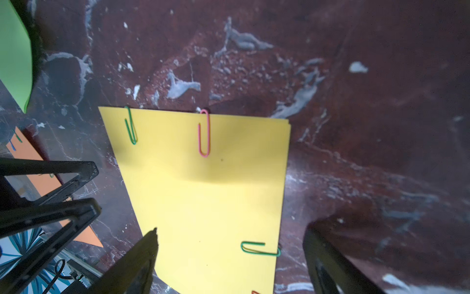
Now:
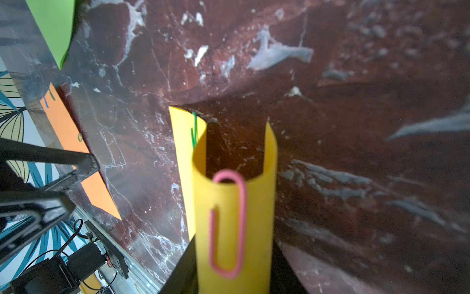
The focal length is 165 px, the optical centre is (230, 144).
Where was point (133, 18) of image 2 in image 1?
[82, 68]
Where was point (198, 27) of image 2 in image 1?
[130, 72]
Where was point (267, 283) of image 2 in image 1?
moved
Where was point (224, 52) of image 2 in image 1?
[151, 88]
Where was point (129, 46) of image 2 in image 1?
[83, 89]
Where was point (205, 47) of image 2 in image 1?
[138, 86]
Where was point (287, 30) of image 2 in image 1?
[183, 72]
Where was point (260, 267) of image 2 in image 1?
moved
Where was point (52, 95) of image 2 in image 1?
[19, 137]
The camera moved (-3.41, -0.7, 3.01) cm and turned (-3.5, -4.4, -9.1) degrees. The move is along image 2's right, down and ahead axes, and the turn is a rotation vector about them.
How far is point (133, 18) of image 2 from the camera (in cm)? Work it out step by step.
In image 1: (82, 68)
Lens distortion: small, but non-square pixels can throw off triangulation
Depth by eye ≈ 10.4 cm
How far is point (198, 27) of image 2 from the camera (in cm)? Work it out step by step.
In image 1: (130, 72)
Lens distortion: small, but non-square pixels can throw off triangulation
Depth by eye ≈ 8.1 cm
